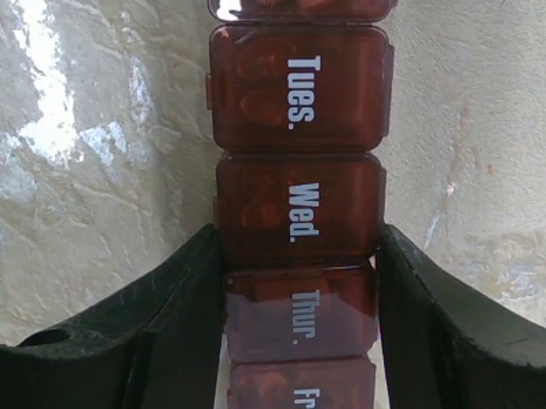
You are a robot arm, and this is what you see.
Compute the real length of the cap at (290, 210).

about 4.0 centimeters

